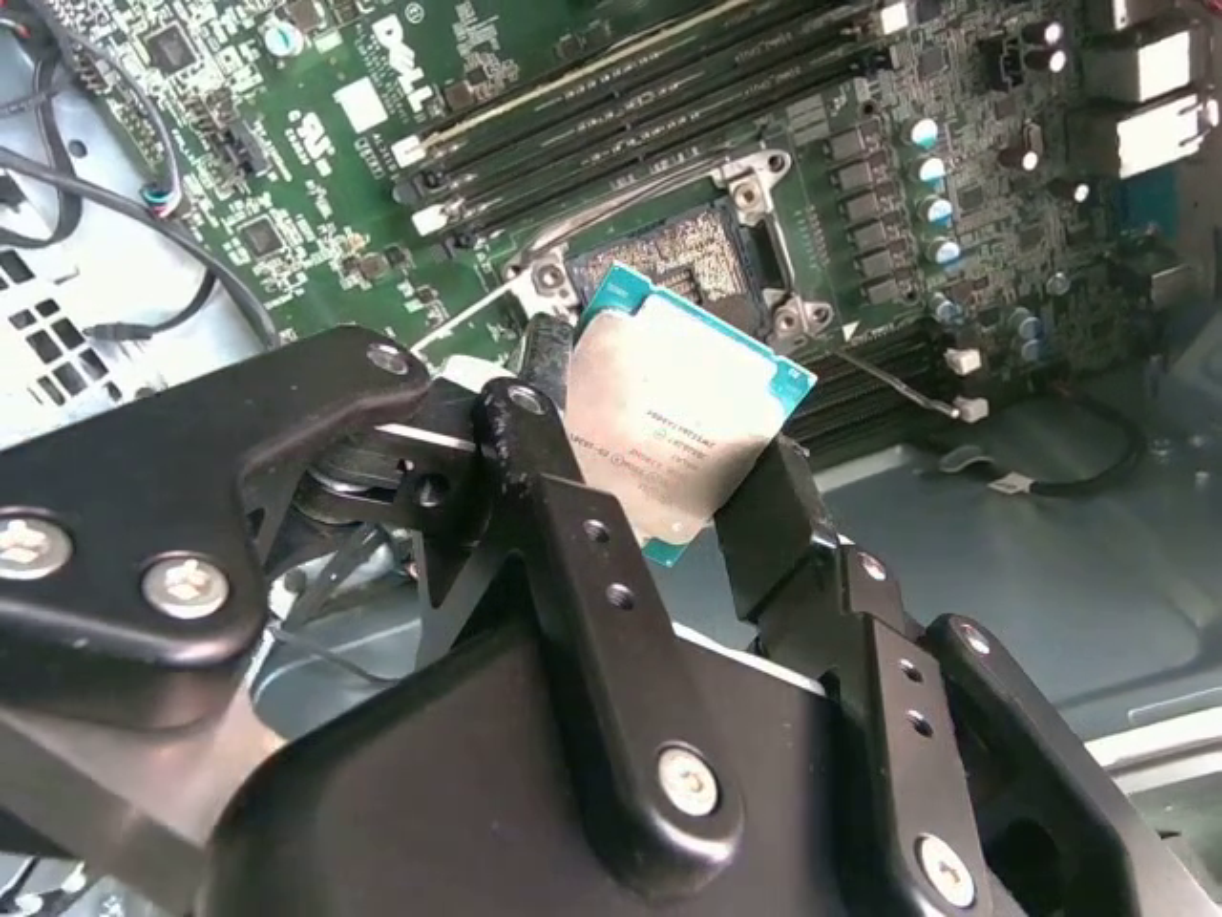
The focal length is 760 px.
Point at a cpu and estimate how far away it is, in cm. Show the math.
Position in the image: (688, 430)
Endpoints: (570, 368), (745, 473)
Apparent size = √((745 - 570)² + (473 - 368)²) = 204 px
Physical size ≈ 3.9 cm
Distance = focal length × physical size / apparent size = 760 × 3.9 / 204 = 14.5 cm
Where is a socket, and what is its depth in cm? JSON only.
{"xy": [669, 258], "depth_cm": 26.0}
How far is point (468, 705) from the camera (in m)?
0.07
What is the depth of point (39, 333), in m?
0.26
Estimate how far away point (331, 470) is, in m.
0.10
